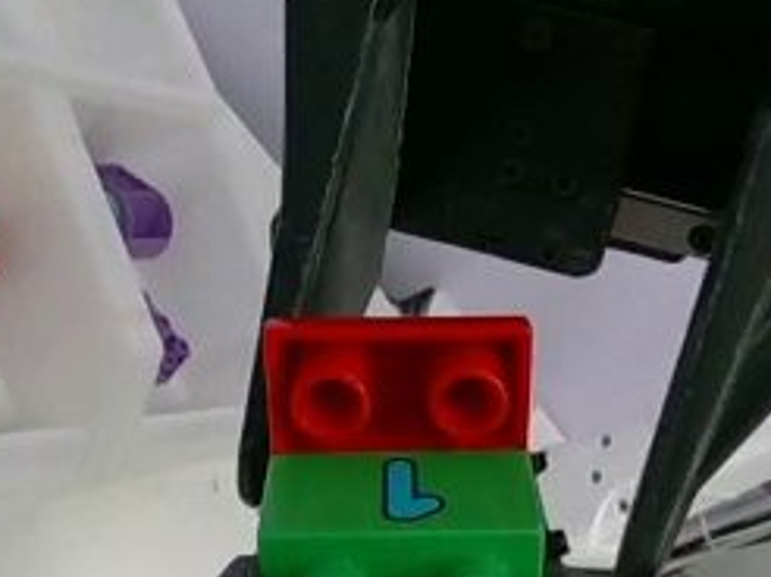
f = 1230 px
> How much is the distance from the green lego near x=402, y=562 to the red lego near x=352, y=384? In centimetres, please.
2.3 centimetres
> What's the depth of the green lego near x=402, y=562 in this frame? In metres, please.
0.134 metres
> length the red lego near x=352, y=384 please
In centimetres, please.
3.2 centimetres
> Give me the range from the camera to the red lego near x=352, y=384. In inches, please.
5.7 inches
